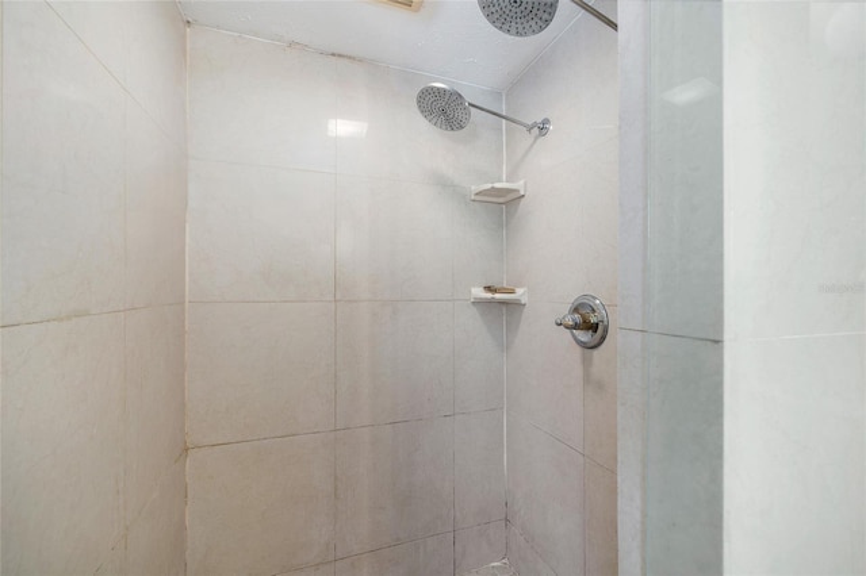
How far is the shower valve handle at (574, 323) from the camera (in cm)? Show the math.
Opposite edges: (555, 320), (599, 323)
Physical span ~ 11.6 cm
Span in pixels = sqrt((599 - 555)**2 + (323 - 320)**2) = 44 px
Focal length ~ 350 px
Depth = focal length * physical span / span in pixels = 350 * 11.6 / 44 = 92.3 cm
